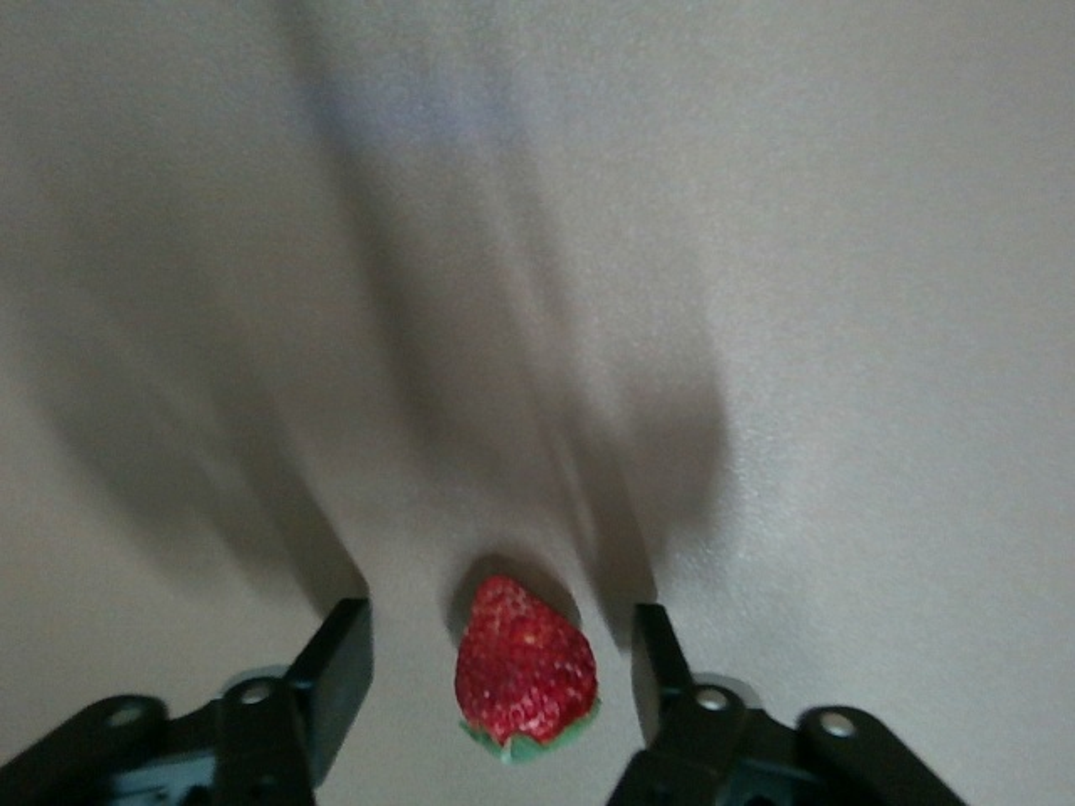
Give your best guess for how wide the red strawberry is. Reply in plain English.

Something like 3.1 centimetres.

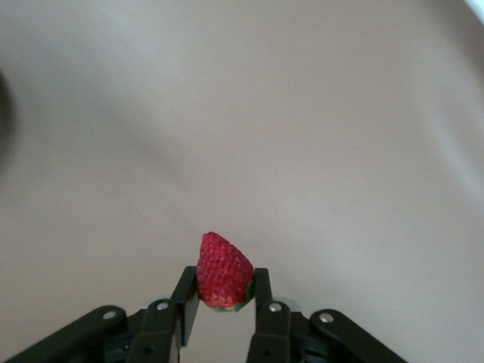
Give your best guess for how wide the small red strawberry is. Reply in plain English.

Something like 3.0 centimetres.

